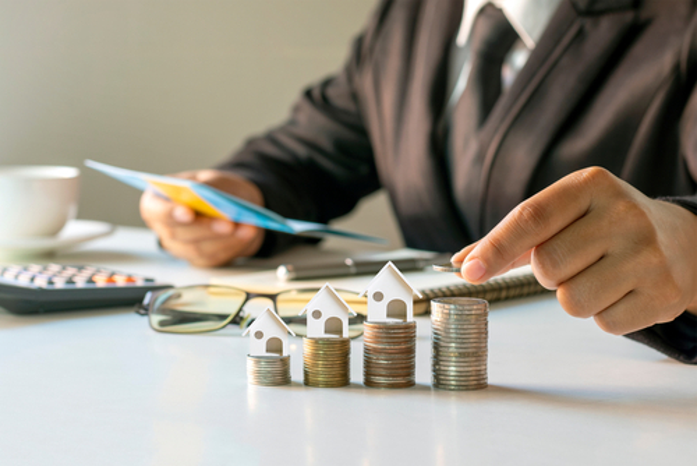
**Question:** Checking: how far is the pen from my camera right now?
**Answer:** 25.9 inches.

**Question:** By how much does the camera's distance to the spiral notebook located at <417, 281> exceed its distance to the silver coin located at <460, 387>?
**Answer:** 6.8 inches.

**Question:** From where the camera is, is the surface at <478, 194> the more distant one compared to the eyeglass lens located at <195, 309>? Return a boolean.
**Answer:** True

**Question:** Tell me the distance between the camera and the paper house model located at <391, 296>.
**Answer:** 18.1 inches.

